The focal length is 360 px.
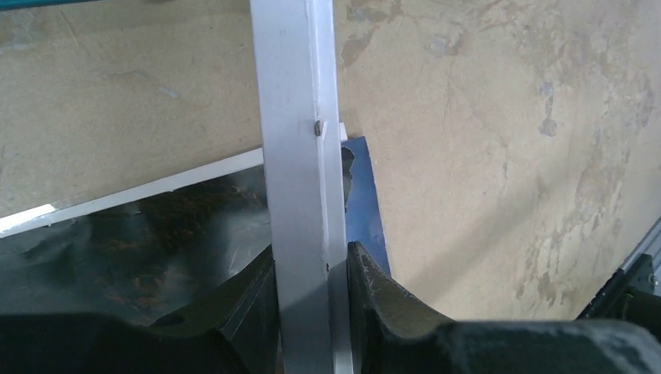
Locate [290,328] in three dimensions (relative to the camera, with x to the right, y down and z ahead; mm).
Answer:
(-13, 47, 119)

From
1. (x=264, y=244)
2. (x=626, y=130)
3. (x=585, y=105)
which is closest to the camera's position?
(x=264, y=244)

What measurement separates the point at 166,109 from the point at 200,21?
48 millimetres

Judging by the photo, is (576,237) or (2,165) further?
(576,237)

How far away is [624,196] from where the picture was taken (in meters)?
0.477

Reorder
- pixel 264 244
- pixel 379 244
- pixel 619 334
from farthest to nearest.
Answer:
pixel 379 244 > pixel 264 244 > pixel 619 334

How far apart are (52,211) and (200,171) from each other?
0.064 m

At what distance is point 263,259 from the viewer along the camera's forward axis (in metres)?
0.118

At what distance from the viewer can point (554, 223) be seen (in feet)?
1.253

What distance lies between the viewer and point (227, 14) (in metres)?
0.187

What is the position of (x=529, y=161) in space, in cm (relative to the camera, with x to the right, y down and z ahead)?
(19.5, -2.5, 34.7)

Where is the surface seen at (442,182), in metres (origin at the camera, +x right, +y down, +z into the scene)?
(0.089, -0.003, 0.284)

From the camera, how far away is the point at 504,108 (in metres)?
0.319

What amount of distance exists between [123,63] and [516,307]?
385 mm

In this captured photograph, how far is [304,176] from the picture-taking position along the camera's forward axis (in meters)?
0.116

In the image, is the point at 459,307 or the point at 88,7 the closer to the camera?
the point at 88,7

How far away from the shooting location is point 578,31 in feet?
1.237

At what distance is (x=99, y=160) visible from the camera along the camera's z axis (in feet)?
0.535

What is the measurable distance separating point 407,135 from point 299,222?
16.5cm

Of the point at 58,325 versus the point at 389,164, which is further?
the point at 389,164

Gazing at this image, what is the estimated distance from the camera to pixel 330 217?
0.395 ft

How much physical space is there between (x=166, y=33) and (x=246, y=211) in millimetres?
97

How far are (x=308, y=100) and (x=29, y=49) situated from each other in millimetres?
124
